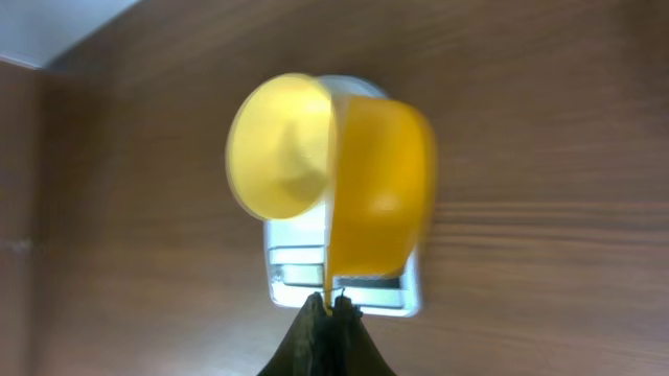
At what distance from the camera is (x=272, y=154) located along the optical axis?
33.5 cm

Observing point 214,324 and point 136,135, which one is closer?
point 214,324

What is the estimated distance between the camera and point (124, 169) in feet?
1.874

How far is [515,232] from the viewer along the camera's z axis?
0.847ft

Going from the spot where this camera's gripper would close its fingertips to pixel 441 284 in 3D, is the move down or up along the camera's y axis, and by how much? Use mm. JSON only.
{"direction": "down", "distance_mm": 47}

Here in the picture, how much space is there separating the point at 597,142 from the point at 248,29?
1.302 feet

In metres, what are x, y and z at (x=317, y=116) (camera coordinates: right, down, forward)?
(-0.013, -0.065, 0.313)

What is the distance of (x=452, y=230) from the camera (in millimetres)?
283

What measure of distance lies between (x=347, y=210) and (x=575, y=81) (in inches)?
9.58

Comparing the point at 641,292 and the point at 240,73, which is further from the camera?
the point at 240,73

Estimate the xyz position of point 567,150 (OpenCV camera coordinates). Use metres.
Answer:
(0.172, -0.027, 0.245)

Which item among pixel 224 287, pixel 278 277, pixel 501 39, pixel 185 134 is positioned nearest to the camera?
pixel 501 39

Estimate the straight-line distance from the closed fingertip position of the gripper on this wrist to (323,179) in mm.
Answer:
215

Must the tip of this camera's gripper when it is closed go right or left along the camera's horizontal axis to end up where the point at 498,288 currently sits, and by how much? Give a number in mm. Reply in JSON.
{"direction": "right", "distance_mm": 129}

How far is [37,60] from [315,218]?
2.724 feet

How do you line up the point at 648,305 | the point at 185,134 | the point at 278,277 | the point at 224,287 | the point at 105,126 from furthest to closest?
the point at 105,126 > the point at 185,134 > the point at 224,287 > the point at 278,277 > the point at 648,305

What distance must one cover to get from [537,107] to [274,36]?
30.2 cm

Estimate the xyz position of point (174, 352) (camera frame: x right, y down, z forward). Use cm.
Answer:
(-21.6, 22.7, 46.2)

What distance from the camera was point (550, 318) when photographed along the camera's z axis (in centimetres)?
24.3

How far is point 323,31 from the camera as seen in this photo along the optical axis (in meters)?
0.373

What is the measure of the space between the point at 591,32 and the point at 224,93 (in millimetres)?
392

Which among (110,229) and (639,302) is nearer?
(639,302)

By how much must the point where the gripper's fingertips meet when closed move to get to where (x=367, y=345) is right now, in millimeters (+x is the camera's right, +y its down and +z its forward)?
(7, -4, -29)

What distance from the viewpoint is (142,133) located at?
1.809ft

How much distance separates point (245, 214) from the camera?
1.353ft

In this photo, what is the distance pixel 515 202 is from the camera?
0.260 m

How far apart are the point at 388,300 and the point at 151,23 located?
0.586 m
